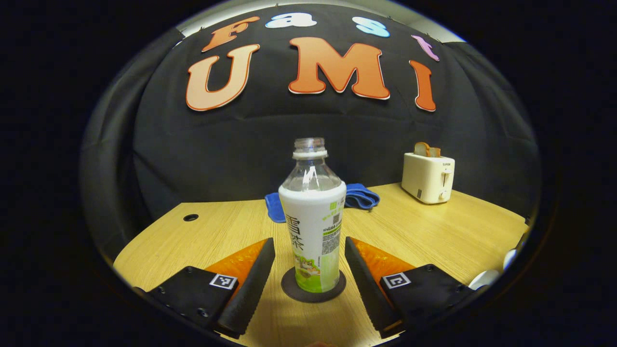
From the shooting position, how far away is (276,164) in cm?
45.7

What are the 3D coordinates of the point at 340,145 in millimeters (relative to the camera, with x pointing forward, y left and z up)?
(469, -98, 109)

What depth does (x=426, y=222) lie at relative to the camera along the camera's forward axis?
0.293 meters

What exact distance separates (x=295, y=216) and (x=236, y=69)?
0.531 metres

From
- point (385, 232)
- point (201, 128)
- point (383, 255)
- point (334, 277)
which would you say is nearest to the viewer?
point (383, 255)

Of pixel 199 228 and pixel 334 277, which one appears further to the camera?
pixel 199 228

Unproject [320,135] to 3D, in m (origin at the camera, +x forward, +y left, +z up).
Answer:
(0.445, -0.034, 0.140)

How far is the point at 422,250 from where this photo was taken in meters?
0.189

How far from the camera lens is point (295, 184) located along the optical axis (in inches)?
4.08

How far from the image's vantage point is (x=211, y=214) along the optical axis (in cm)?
37.5

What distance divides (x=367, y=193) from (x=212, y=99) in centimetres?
57.3

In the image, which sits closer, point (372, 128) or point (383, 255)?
point (383, 255)

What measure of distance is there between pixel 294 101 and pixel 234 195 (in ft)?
1.272

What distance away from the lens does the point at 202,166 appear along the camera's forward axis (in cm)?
41.8

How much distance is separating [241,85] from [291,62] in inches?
6.86

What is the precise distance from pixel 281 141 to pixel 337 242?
37.8 cm

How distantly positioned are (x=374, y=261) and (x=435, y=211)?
1.352ft

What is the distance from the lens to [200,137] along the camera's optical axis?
15.28 inches

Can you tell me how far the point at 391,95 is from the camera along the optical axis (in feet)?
1.393

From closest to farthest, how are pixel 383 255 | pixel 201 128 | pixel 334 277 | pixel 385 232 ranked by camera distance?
pixel 383 255
pixel 334 277
pixel 385 232
pixel 201 128

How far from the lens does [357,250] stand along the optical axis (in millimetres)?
114

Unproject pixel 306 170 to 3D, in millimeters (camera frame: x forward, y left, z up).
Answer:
(107, 2, 5)

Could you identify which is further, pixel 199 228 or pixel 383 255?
pixel 199 228
